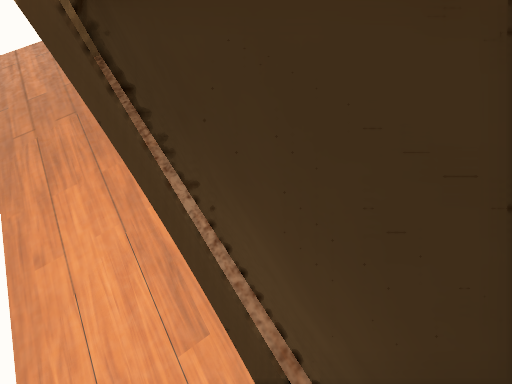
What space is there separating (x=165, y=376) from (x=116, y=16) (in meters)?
1.084

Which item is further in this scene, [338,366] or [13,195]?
[13,195]

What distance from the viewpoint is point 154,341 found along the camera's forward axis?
102.2cm

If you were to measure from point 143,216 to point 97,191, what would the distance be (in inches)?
13.76

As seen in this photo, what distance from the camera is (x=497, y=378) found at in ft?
0.294

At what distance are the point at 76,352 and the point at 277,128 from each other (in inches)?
51.43

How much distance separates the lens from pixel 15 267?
1252 mm

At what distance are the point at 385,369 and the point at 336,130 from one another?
179 millimetres

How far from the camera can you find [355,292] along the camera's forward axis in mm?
157

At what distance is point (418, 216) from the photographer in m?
0.082

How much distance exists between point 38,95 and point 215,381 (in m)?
2.370

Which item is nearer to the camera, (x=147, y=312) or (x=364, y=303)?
(x=364, y=303)

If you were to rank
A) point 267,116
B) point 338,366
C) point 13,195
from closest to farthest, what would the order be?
point 267,116
point 338,366
point 13,195

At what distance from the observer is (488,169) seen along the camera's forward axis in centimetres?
5.7

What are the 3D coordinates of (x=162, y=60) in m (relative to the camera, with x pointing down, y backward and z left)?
(-0.139, -0.281, 0.098)

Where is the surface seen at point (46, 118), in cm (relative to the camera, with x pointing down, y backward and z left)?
(-51.9, -188.5, 148.0)

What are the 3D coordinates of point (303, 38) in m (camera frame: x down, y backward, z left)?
(-0.049, -0.085, -0.015)

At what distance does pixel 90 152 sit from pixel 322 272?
1.831m

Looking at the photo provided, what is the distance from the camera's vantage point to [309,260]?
20.3 centimetres

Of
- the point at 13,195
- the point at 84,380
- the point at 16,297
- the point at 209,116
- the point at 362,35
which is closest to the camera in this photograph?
the point at 362,35

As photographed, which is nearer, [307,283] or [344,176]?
[344,176]

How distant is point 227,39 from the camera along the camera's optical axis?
0.426 feet

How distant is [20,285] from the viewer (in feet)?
3.935
